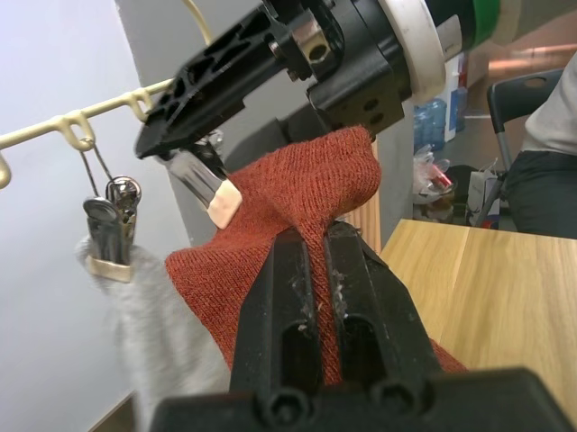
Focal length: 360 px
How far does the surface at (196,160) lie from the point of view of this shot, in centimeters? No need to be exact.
14 cm
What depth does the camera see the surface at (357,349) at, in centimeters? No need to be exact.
6 cm
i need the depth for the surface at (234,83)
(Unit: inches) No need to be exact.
5 in
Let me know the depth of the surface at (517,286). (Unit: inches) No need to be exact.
15 in
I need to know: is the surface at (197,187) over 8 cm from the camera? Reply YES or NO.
YES
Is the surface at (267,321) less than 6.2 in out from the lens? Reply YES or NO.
YES
